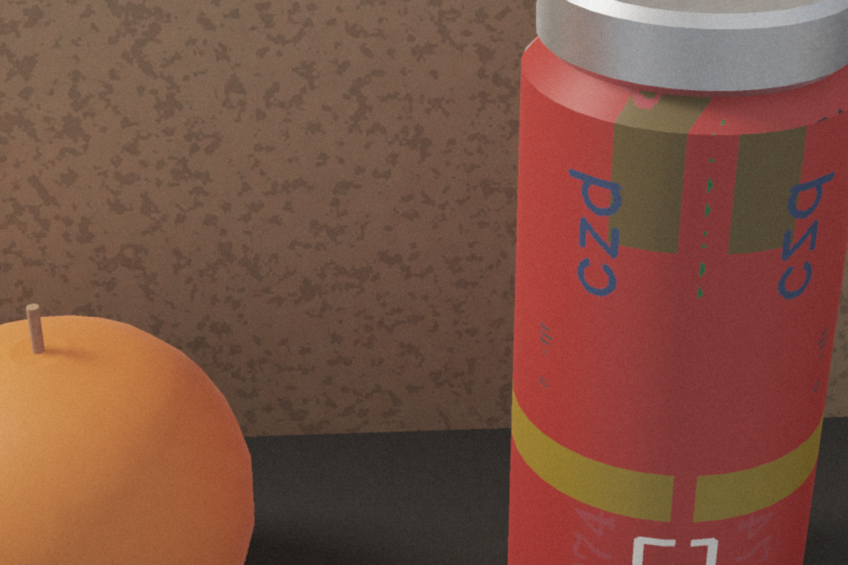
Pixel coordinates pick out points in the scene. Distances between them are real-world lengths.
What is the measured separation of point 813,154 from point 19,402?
0.155 meters

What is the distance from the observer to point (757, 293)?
29.1cm

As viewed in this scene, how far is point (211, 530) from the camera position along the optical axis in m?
0.320

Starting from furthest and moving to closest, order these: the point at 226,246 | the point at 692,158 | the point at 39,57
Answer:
the point at 226,246 > the point at 39,57 > the point at 692,158

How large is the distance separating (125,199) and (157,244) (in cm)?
1.4

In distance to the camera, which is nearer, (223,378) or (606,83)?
(606,83)

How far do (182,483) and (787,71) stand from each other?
0.138m

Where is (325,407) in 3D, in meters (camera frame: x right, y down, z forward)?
(-0.026, 0.033, 0.425)

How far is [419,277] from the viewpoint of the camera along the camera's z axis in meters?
0.408

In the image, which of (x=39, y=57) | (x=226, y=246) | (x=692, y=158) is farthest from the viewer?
(x=226, y=246)

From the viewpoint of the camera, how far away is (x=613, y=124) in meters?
0.279

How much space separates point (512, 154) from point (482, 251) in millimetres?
27

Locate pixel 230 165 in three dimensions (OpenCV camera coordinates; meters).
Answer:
(-0.047, -0.028, 0.390)

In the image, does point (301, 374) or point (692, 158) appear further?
point (301, 374)

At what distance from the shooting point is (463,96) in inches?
15.12

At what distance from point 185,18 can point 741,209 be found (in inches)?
5.91

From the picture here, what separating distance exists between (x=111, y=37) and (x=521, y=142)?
0.381 ft

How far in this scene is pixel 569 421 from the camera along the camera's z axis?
1.029 ft

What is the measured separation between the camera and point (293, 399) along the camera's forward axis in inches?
16.67

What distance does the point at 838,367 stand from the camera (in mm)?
427

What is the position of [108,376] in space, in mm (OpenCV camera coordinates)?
(-62, 19, 318)

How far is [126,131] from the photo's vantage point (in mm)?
384

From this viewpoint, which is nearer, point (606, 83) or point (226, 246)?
point (606, 83)
